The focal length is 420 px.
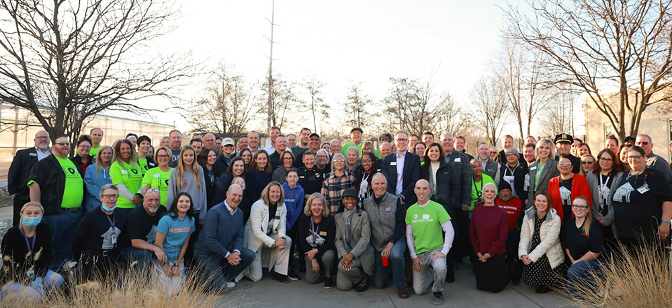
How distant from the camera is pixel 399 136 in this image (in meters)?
6.46

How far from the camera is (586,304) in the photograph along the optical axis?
416 cm

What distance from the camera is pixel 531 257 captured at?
5.48 m

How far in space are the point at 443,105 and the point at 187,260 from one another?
2015 centimetres

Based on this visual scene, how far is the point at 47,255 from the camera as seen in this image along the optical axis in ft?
15.4

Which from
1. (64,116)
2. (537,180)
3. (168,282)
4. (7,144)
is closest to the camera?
(168,282)

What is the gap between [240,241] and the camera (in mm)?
5844

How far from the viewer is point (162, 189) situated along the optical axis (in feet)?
19.3

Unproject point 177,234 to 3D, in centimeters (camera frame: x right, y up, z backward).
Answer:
(-206, -104, -541)

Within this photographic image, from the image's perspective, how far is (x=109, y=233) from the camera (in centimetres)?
508

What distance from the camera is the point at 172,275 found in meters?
5.21

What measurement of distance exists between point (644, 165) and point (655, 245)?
0.99 m

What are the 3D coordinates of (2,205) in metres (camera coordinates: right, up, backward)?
(-9.86, -1.52, -12.30)

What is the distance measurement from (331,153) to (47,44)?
19.8 feet

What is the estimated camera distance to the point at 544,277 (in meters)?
5.41

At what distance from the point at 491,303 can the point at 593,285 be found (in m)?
1.21

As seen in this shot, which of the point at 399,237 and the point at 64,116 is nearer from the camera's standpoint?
the point at 399,237

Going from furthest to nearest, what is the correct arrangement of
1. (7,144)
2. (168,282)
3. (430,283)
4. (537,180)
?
1. (7,144)
2. (537,180)
3. (430,283)
4. (168,282)

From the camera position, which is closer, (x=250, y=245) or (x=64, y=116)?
(x=250, y=245)

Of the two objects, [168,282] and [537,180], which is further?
[537,180]

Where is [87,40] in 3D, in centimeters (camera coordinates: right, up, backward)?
(-513, 234, -860)

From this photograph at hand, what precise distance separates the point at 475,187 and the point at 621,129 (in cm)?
864

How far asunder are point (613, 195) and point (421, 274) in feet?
8.94
